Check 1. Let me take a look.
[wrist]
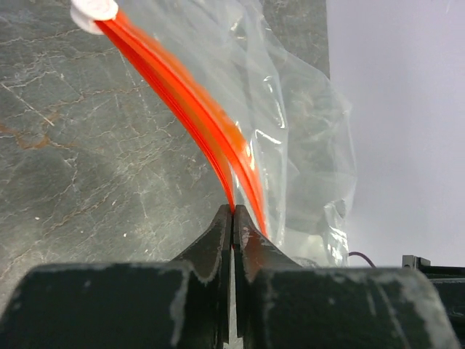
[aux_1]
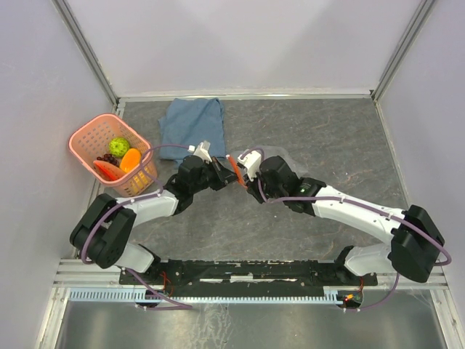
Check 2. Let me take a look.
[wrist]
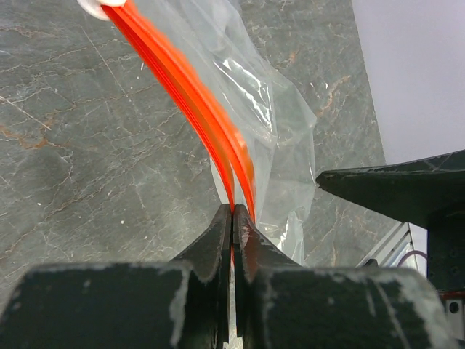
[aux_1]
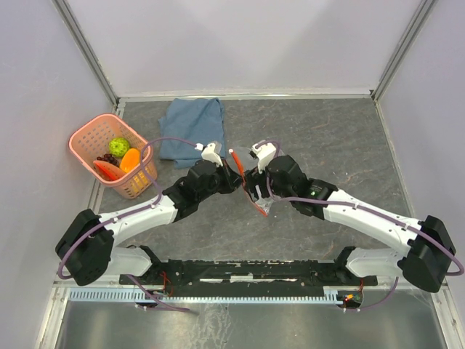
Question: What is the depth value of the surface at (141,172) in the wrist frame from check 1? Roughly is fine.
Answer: 9 inches

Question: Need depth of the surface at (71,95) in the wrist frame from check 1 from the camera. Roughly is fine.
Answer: 7 inches

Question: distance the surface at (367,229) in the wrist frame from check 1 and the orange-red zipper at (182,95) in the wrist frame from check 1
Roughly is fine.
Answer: 29 inches

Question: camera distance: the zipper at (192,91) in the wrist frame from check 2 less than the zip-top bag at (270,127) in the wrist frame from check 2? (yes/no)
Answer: yes

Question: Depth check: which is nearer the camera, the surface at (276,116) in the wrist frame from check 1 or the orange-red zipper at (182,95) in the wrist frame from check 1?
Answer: the orange-red zipper at (182,95) in the wrist frame from check 1

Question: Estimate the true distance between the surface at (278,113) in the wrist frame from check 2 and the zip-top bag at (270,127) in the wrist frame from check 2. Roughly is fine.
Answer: 1 inch

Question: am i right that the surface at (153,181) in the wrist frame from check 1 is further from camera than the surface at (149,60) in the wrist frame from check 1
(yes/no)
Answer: yes

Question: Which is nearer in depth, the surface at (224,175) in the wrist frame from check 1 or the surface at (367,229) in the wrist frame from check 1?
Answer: the surface at (224,175) in the wrist frame from check 1

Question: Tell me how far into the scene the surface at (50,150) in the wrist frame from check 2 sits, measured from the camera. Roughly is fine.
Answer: 8 inches

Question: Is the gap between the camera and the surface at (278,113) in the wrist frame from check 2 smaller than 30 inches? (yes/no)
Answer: yes

